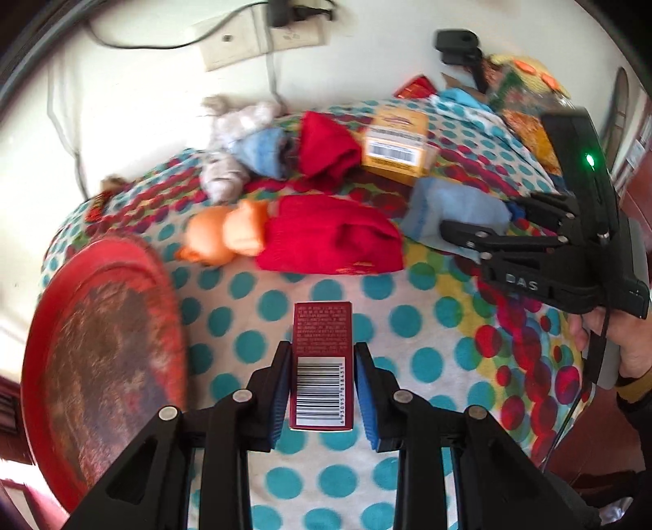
Could you estimate how far the spotted cloth near (408, 351) is from the camera? -> 156mm
Could you estimate how far the red sock near (330, 241) is from the camera? -> 144mm
Could you estimate how far the point at (263, 94) is from the camera? -> 299mm
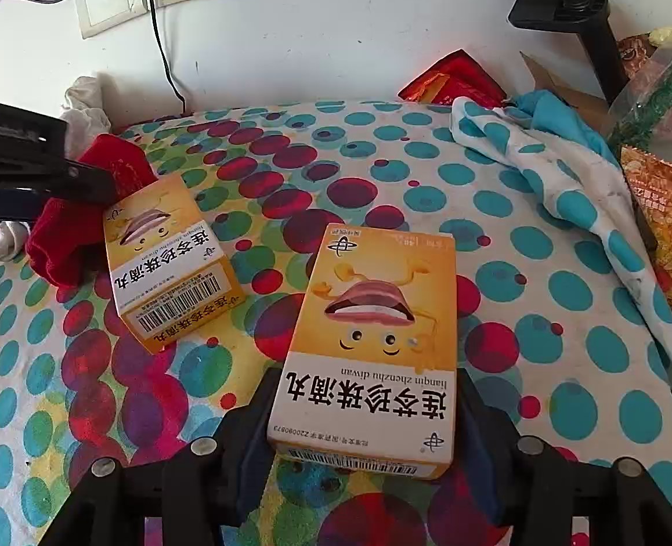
Could you estimate how far the smaller yellow box near (166, 263) is from the camera? -> 124mm
Could you estimate how far the point at (325, 343) is from the camera? -> 106mm
Could you estimate how far the point at (331, 487) is from the camera? -> 96mm
